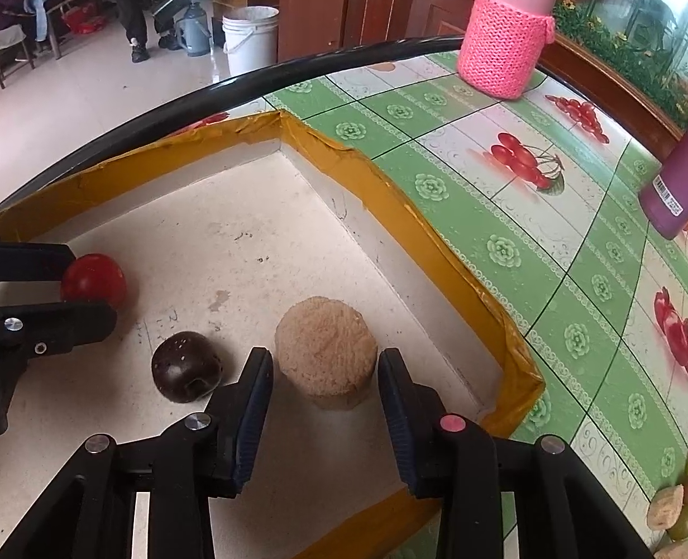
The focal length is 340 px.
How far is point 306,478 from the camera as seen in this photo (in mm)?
112

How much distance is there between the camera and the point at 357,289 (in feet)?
0.506

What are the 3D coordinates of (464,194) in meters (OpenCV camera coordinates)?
(0.076, -0.052, 0.200)

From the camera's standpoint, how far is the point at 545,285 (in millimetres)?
173

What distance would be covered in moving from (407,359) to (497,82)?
0.281 m

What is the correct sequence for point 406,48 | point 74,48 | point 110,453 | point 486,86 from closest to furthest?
point 110,453 → point 486,86 → point 406,48 → point 74,48

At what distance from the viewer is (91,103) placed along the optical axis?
1.381 meters

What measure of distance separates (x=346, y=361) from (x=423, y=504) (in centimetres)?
5.3

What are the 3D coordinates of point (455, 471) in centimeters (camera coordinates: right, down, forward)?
(2.5, 4.2, 6.4)

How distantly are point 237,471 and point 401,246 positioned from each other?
0.337 feet

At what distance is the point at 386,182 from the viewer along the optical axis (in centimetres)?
13.1

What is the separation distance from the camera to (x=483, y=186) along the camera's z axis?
206 mm

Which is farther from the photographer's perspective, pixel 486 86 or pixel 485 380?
pixel 486 86

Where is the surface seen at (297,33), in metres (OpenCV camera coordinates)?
(-0.191, -1.092, 1.229)

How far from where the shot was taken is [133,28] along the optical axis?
143.3 centimetres

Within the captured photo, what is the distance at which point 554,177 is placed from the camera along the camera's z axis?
23.0 cm

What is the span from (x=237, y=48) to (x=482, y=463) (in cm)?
185.8

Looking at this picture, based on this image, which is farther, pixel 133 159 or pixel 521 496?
pixel 133 159

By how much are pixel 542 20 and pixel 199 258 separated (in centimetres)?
33.0

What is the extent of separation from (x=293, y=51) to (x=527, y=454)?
1.688m

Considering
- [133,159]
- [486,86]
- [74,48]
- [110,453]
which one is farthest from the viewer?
[74,48]

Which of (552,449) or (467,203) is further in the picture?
(467,203)

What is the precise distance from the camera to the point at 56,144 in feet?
3.908
